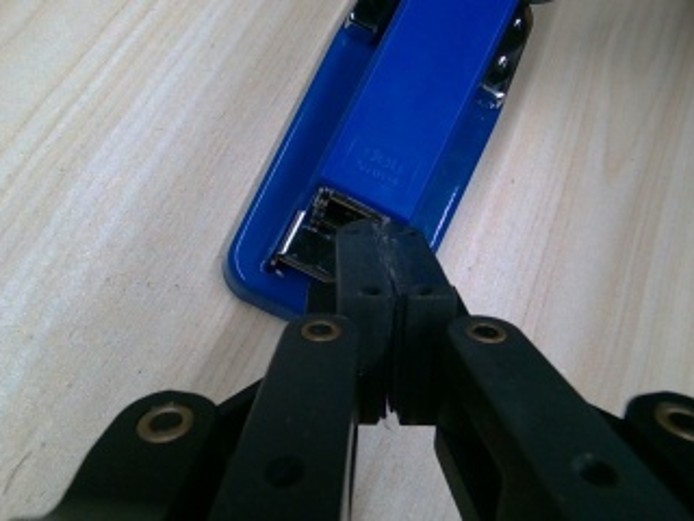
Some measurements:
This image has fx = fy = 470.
Operator: distance from camera to point (601, 81) in cm?
Robot: 17.5 centimeters
Operator: Kindly provide the distance between the blue stapler near (406, 131) and point (57, 163). (Unit: cm)
Robot: 9.4 centimeters
Operator: what is distance of point (109, 257) to the camera
(Unit: cm)
Robot: 12.1 centimeters
